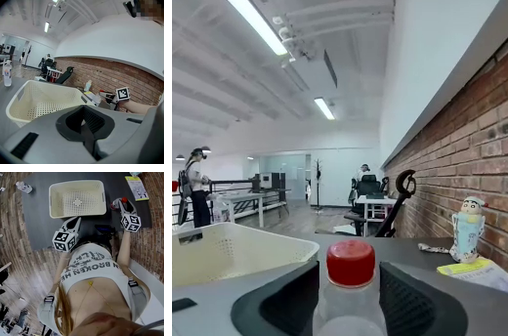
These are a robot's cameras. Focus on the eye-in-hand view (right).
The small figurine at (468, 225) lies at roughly 0.34 m from the camera.
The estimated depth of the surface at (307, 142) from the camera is 5.44 m.
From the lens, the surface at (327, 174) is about 5.25 m away.
